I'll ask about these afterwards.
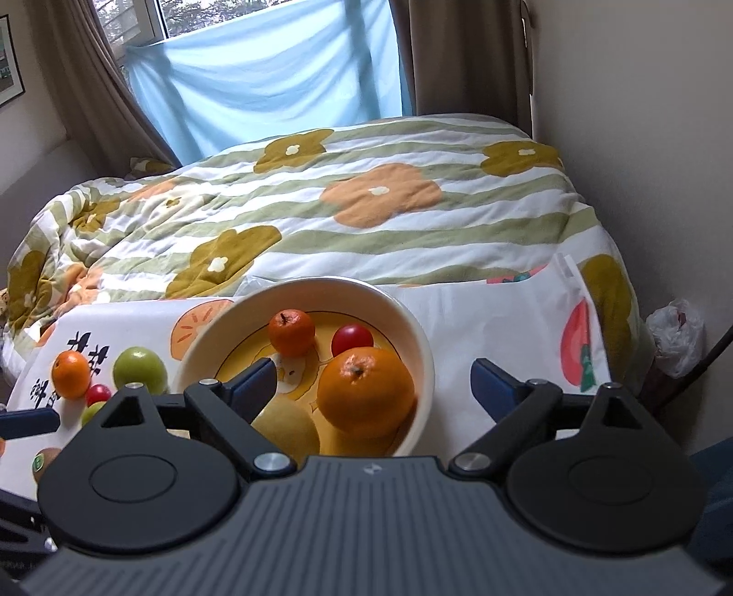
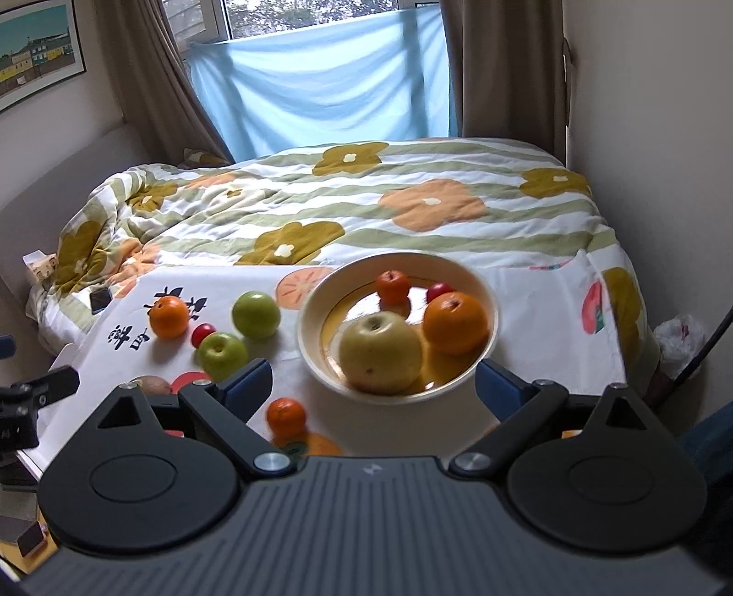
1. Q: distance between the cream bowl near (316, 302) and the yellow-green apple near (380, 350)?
128 millimeters
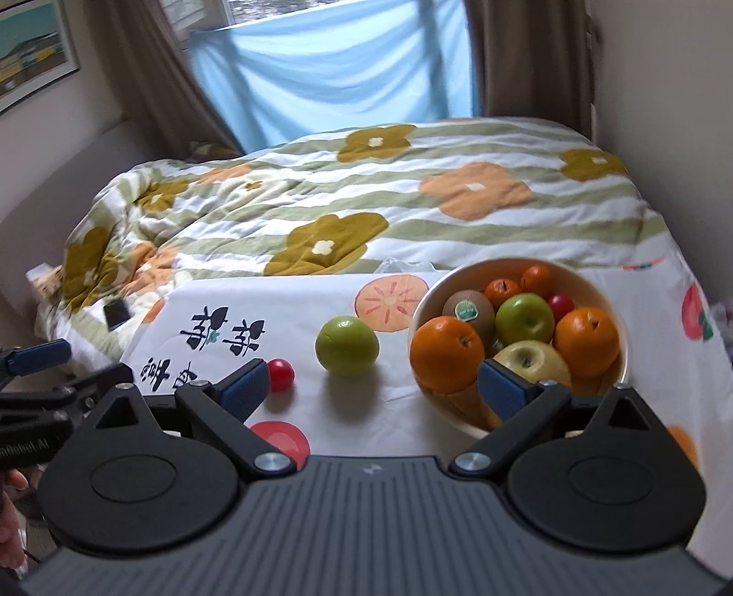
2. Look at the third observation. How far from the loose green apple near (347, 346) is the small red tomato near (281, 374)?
About 73 millimeters, straight-line.
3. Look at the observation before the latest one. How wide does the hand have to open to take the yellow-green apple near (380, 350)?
Roughly 70 millimeters.
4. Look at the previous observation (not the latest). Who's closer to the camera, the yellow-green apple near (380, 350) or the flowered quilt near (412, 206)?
The yellow-green apple is nearer.
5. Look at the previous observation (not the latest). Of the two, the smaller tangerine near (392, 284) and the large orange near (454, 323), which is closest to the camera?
I'd say the large orange.
